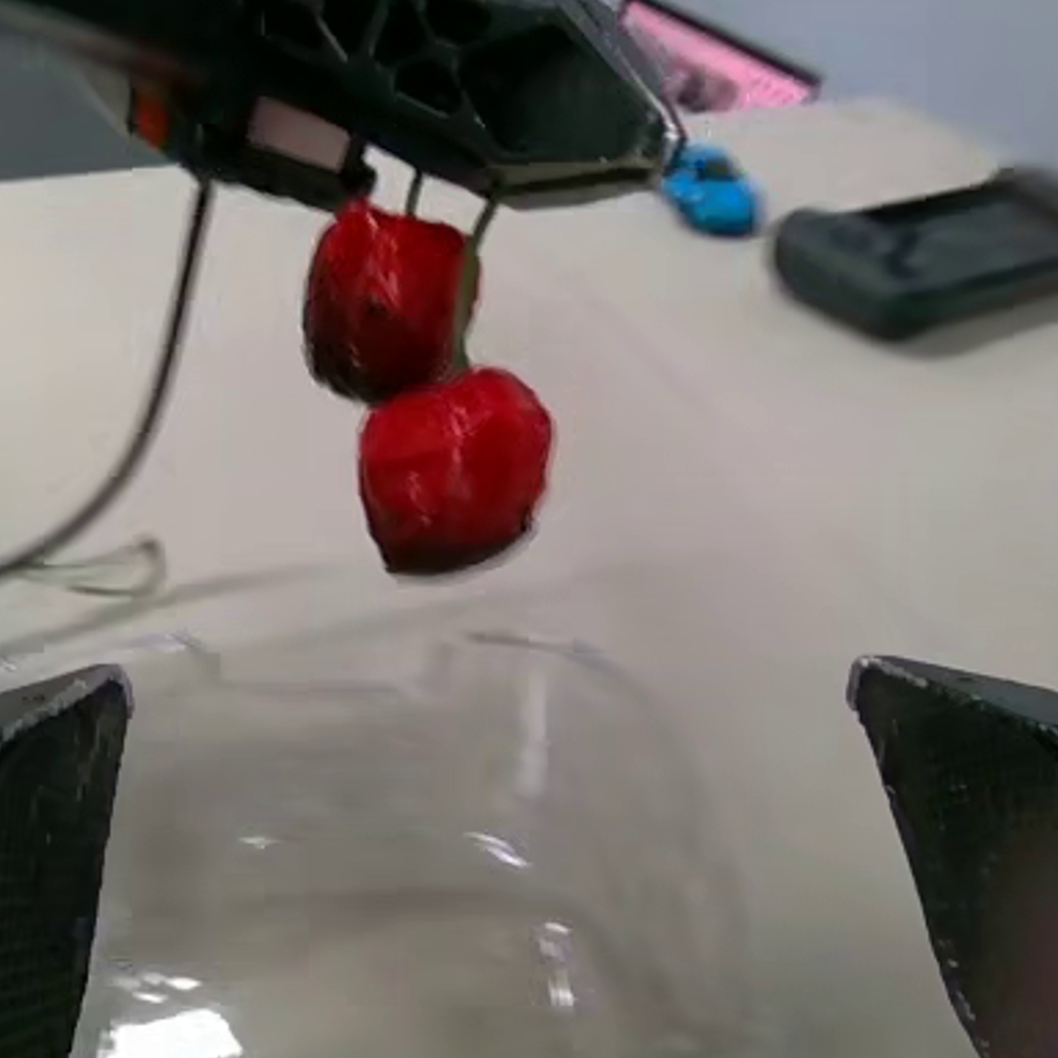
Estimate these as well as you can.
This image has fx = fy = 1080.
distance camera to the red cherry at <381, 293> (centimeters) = 14.0
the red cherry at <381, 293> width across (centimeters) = 2.1
